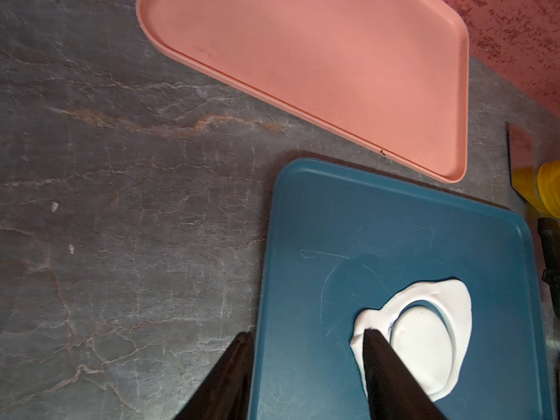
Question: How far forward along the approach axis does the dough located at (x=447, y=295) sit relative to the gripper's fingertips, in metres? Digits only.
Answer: 0.131

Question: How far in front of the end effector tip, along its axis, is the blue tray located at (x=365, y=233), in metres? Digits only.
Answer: 0.142

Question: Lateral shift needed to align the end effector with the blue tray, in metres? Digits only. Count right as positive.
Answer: +0.059

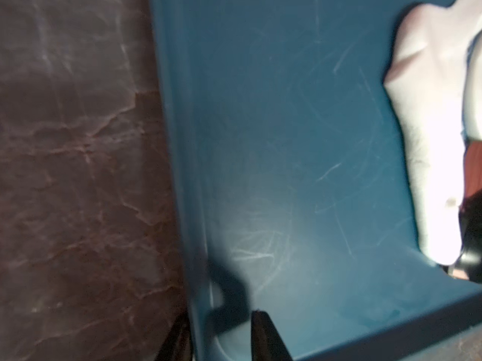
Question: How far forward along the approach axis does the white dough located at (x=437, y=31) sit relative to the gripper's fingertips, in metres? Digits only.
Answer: 0.050

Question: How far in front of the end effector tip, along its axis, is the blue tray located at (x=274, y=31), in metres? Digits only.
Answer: 0.037

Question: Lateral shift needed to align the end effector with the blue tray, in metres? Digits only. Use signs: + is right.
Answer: +0.018

